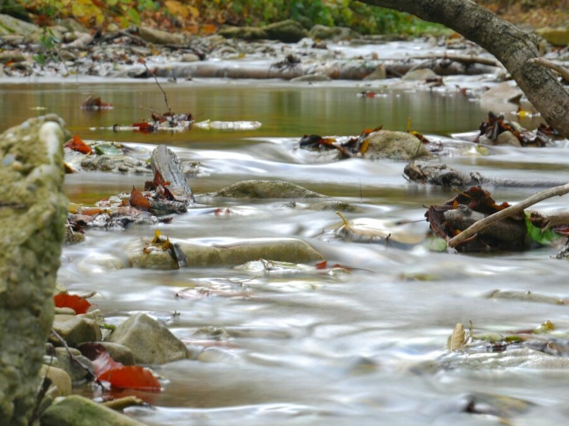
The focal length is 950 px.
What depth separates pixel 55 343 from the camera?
2.33 meters

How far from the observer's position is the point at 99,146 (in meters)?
6.99

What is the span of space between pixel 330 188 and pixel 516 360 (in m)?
3.53

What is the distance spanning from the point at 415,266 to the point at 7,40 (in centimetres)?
1756

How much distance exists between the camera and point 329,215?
475 centimetres

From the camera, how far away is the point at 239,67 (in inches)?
724

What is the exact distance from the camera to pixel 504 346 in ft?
8.81

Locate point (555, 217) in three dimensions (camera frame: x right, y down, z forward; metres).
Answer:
(1.16, 0.02, 4.03)

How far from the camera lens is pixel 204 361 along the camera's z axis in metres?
2.59

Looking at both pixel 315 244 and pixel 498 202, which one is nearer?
pixel 315 244

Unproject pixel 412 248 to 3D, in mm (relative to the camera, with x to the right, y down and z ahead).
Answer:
(562, 158, 4150)

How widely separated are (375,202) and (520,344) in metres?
2.64

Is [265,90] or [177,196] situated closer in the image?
[177,196]

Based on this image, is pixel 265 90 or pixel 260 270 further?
pixel 265 90

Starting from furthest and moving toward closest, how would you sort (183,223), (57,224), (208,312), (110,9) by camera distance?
1. (110,9)
2. (183,223)
3. (208,312)
4. (57,224)

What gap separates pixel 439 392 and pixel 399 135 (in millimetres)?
4960

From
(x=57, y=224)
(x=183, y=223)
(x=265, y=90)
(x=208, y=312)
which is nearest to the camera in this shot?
(x=57, y=224)

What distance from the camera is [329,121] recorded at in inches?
390

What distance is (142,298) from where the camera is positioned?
3252mm

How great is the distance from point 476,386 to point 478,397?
4.1 inches

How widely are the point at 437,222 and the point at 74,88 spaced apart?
1134cm

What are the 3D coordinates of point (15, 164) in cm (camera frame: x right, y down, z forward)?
(-45, -8, 157)

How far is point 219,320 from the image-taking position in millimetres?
2977
